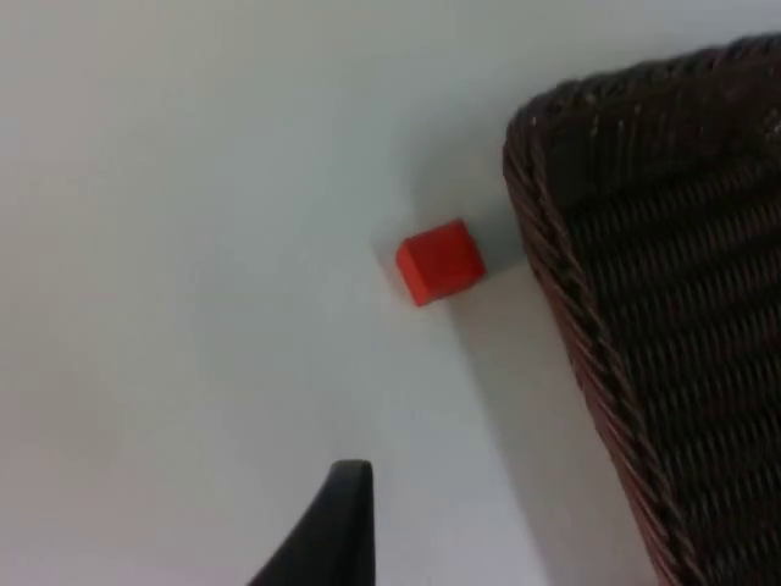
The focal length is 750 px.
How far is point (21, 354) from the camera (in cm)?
32.2
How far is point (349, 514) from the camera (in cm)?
12.6
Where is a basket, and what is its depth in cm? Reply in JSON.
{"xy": [659, 307], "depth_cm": 34.9}
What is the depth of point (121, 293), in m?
0.334
